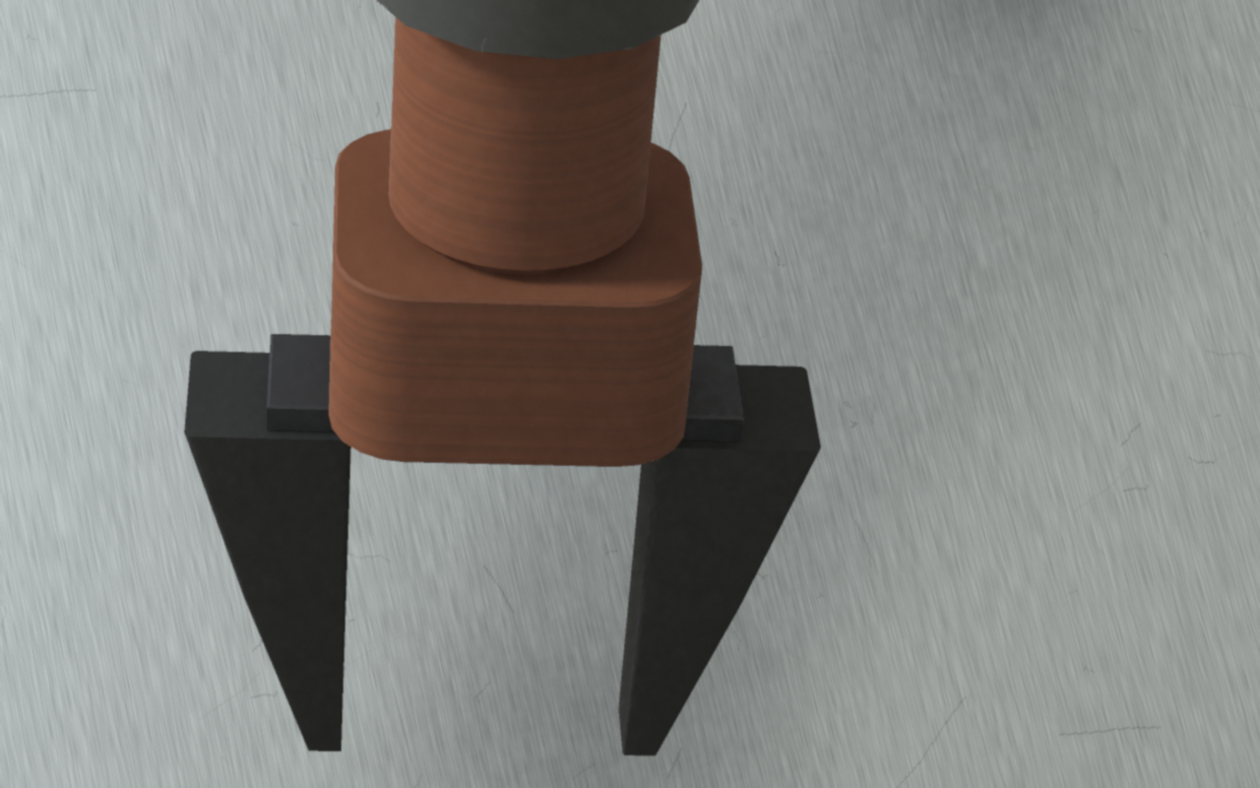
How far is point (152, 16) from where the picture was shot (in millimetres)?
993

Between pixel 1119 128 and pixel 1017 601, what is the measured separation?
152 mm

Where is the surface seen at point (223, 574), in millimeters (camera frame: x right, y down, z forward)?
(-122, 54, 952)

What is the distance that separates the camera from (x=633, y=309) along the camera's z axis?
21.48 inches

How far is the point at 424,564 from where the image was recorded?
95.2cm

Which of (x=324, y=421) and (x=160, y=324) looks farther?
(x=160, y=324)

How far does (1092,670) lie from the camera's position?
944 millimetres

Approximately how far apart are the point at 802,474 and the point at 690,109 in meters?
0.409

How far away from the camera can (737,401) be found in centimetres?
58.5

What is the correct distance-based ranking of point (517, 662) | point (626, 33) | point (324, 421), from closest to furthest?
point (626, 33) < point (324, 421) < point (517, 662)

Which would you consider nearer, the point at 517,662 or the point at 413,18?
the point at 413,18

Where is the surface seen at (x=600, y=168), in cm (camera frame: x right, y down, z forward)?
(-0.5, -3.8, 53.9)

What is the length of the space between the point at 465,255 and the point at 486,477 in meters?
0.416

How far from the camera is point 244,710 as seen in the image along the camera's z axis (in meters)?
0.943

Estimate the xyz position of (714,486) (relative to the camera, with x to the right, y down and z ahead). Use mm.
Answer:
(16, 17, 589)

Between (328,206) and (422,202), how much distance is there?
438 mm

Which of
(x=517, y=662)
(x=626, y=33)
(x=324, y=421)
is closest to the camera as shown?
(x=626, y=33)

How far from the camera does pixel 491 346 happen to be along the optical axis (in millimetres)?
548

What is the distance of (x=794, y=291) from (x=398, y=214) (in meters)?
0.427

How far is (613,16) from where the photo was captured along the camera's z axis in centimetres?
51.2

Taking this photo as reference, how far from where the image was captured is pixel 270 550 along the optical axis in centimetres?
59.3

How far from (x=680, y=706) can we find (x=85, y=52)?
1.442ft
